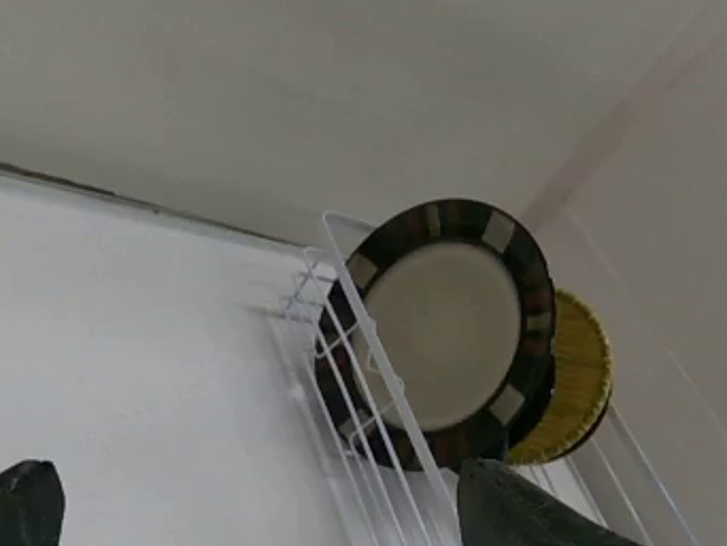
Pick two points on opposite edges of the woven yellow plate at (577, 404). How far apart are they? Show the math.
True size: about 13.7 cm
Opposite edges: (549, 459), (592, 312)
Size in pixels = sqrt((592 - 549)^2 + (459 - 312)^2) = 153 px
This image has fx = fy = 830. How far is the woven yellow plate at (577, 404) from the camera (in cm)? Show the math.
Depth = focal length * true size / size in pixels = 830 * 13.7 / 153 = 74.3 cm
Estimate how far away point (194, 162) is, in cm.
78.0
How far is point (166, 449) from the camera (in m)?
0.603
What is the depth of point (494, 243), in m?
0.638
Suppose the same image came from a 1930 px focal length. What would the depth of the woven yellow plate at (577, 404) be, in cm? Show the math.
Depth = focal length * true size / size in pixels = 1930 * 13.7 / 153 = 172.8 cm
